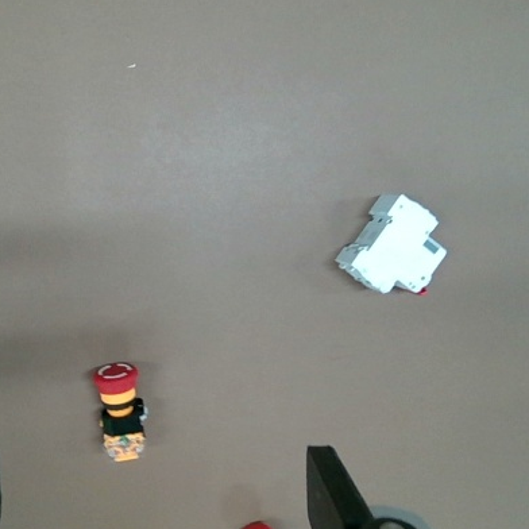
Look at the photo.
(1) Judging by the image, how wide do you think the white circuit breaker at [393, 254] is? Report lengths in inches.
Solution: 2.7 inches
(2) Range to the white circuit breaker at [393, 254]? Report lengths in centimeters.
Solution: 43.9 centimeters
